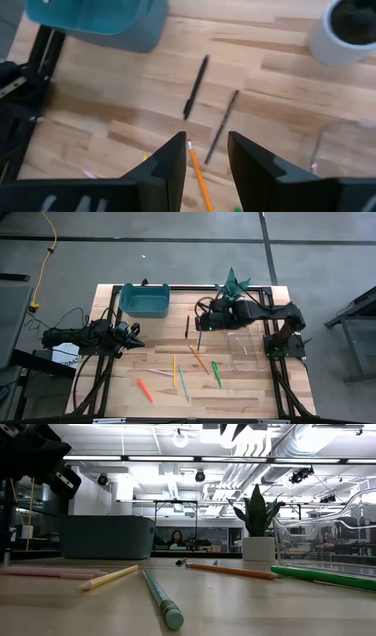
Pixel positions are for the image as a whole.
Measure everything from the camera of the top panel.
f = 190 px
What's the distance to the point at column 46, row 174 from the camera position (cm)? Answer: 46.5 cm
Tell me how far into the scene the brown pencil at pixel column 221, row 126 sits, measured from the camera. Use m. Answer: 0.379 m
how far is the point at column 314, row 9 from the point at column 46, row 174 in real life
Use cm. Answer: 70.3 cm
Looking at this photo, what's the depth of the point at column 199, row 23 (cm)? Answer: 42.3 cm
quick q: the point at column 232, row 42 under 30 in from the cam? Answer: yes
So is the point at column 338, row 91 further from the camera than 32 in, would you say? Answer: no
